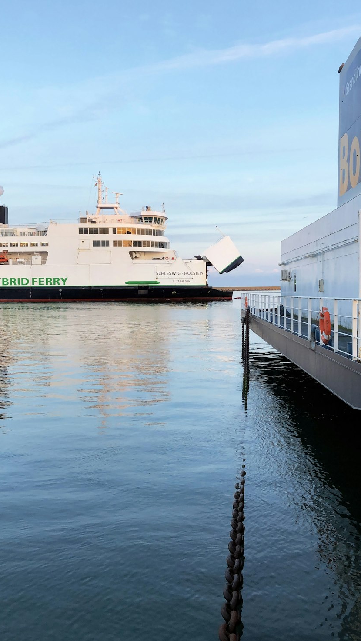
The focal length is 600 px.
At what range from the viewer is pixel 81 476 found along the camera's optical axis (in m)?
8.72

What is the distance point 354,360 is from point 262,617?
16.4 ft

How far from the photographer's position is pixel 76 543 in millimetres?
6380

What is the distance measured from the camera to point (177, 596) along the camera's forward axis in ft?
17.4

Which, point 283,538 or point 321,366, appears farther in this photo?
point 321,366

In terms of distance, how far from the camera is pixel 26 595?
5.39 meters

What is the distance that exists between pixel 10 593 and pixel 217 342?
992 inches

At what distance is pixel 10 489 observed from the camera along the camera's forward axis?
820 centimetres

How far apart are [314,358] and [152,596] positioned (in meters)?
7.41

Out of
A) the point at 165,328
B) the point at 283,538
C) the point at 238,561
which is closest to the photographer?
the point at 238,561

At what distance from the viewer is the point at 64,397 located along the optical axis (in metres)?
15.2

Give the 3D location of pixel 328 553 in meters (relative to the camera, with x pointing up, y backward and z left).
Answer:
(-2.42, -6.25, -1.54)

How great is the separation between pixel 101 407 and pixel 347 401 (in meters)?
6.48

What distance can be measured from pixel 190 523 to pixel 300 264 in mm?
22811

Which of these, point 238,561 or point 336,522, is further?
point 336,522

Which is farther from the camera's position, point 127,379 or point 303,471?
point 127,379

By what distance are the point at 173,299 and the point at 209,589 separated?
73155 mm

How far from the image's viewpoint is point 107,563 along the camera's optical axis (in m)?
5.92

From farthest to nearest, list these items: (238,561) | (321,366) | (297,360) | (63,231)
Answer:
(63,231), (297,360), (321,366), (238,561)

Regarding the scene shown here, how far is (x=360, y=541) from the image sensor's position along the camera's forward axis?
6615 mm

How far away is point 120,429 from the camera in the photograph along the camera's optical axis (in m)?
11.7

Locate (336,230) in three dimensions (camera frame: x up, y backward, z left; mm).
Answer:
(2918, -19206, -5043)

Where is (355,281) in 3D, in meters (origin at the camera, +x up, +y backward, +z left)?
(1.12, -17.11, -5.03)
